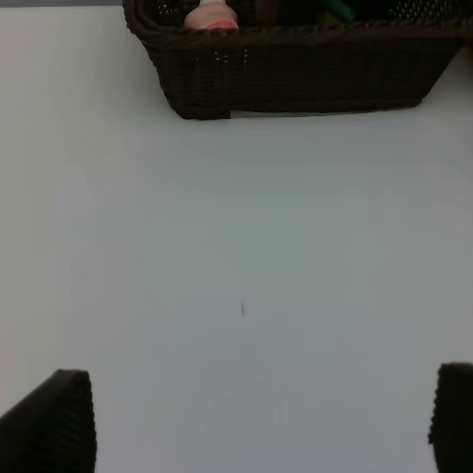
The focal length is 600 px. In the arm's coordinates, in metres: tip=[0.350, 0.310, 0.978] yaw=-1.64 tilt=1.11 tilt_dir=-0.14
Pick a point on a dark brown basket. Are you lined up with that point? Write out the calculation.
Dark brown basket: pixel (301, 70)
Spot straight below the gripper: below the image
Error right in the image ≈ 0.070 m
Error up in the image ≈ 0.382 m
Image right, in the arm's axes = (cos(yaw), sin(yaw)) = (cos(-1.64), sin(-1.64)) = (-0.069, -0.998)
Image up, in the arm's axes = (-sin(yaw), cos(yaw)) = (0.998, -0.069)
Move = error right × image right + error up × image up = 0.070 × (-0.069, -0.998) + 0.382 × (0.998, -0.069) = (0.376, -0.096) m
Goal = tip + move = (0.350, 0.310) + (0.376, -0.096) = (0.726, 0.214) m
Length of the move = √(0.376² + (-0.096)²) = 0.388 m
Lined up (within 0.02 m)? 0.388 ≥ 0.02, so no
